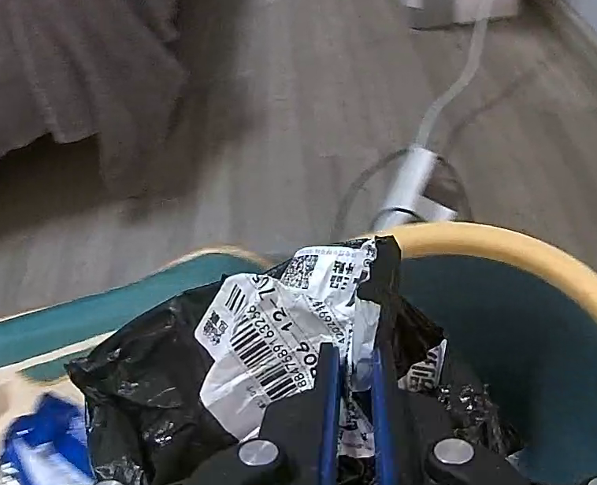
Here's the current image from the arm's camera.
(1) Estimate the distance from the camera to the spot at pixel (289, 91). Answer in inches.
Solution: 34
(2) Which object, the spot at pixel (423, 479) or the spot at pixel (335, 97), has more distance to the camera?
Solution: spot at pixel (335, 97)
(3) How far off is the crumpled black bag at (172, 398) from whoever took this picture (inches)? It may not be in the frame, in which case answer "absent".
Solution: 6
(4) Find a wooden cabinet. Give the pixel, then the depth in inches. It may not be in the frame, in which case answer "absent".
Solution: absent
